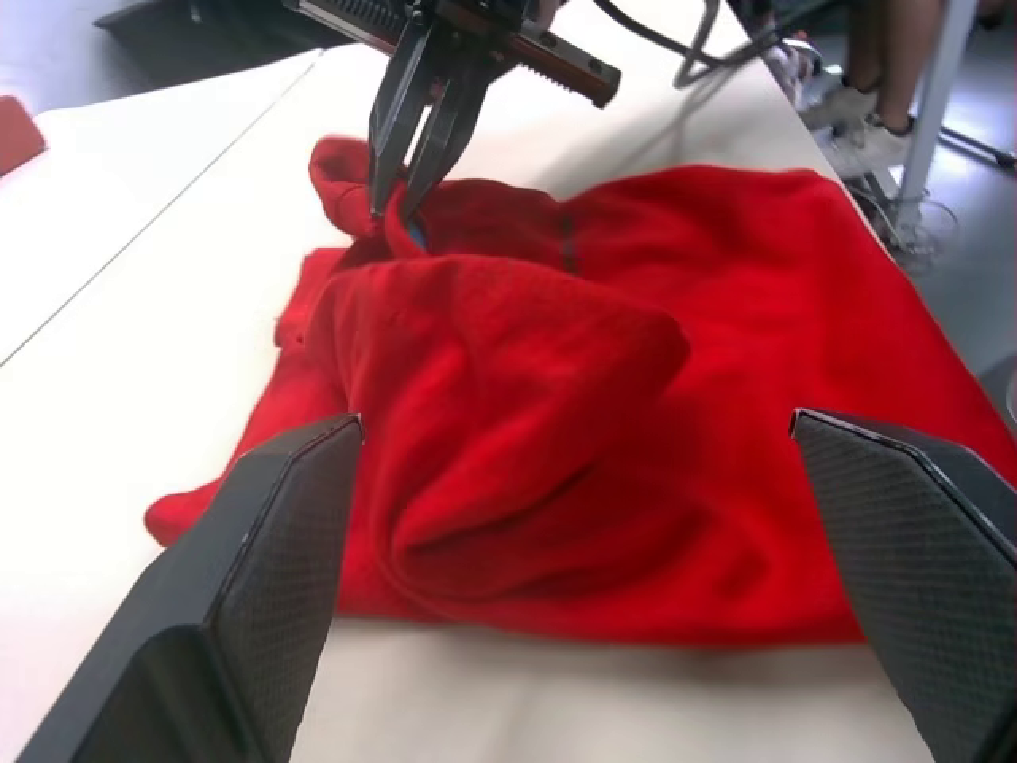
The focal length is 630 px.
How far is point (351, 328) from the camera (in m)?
0.165
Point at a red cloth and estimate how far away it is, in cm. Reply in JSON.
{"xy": [580, 472], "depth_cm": 14.9}
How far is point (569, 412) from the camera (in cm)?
13.1
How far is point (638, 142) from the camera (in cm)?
33.6
